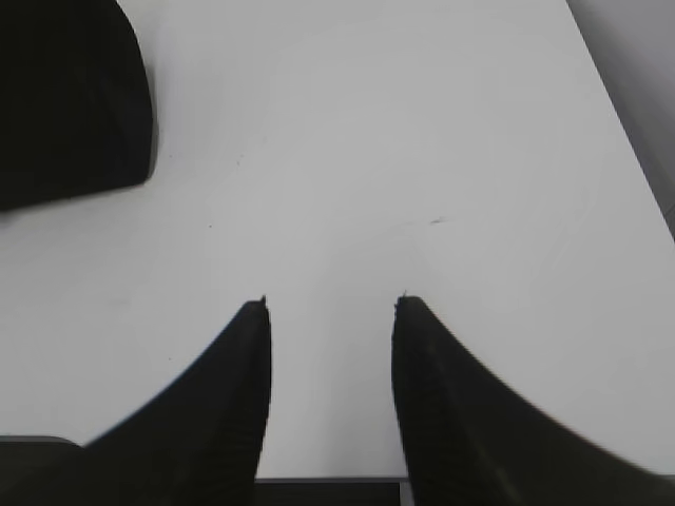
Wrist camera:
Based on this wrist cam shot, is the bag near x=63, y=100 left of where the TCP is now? yes
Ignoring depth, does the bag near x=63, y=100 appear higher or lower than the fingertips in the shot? higher
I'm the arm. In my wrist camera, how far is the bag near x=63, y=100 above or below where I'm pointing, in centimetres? up 1.1 cm
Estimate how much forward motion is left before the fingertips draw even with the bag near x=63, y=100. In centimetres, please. roughly 25.7 cm
